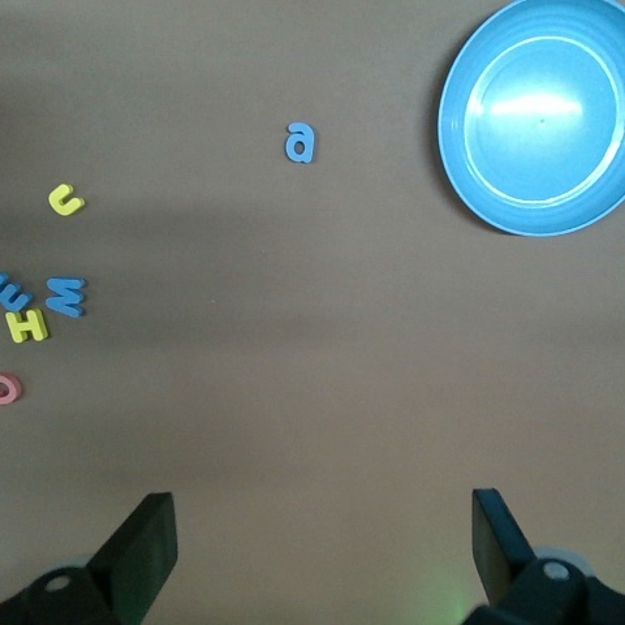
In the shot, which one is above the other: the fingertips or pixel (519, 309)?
Pixel (519, 309)
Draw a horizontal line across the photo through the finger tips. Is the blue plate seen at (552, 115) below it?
No
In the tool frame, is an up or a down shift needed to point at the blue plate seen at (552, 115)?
Up
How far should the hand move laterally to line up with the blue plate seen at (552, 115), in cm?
18.6 centimetres to the right
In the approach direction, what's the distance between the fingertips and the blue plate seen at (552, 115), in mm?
Around 302 millimetres
